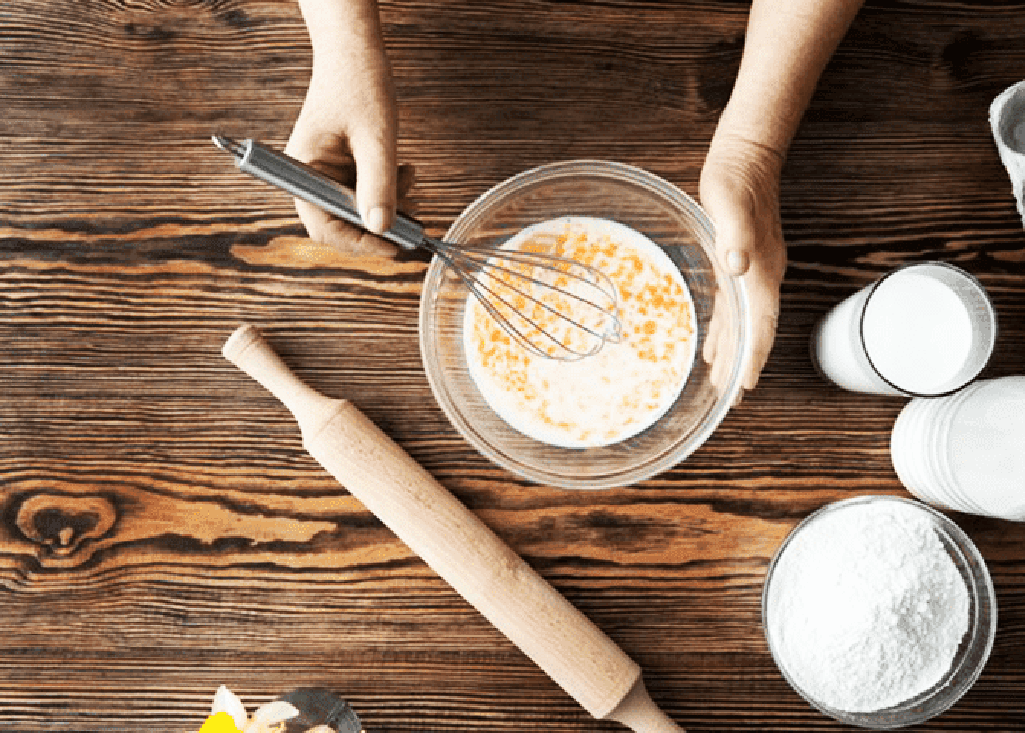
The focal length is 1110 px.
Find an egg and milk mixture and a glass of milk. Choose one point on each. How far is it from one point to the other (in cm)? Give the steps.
Egg and milk mixture: at (607, 373), depth ≈ 68.1 cm
Glass of milk: at (908, 333), depth ≈ 62.7 cm
Offset across the image ≈ 16.8 cm
Depth offset = 68.1 - 62.7 = 5.4 cm
Total distance = sqrt(offset across the image^2 + depth offset^2) = sqrt(16.8^2 + 5.4^2) = 17.6 cm
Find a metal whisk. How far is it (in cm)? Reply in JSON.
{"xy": [489, 275], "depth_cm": 67.2}
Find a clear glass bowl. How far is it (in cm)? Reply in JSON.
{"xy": [625, 209], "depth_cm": 69.6}
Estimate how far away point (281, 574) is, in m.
0.687
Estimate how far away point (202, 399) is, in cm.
69.4
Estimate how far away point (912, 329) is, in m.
0.627
